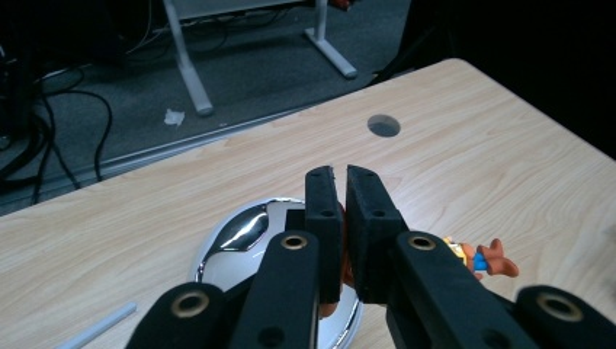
camera to the spot at column 282, row 252 distance pls
Measure in metres.
Answer:
0.068m.
The spot at column 387, row 230 is how far from the camera (metres)?
Answer:
0.079m.
Let me know the depth of the spot at column 336, row 227. Measure in metres.
Answer:
0.080m.
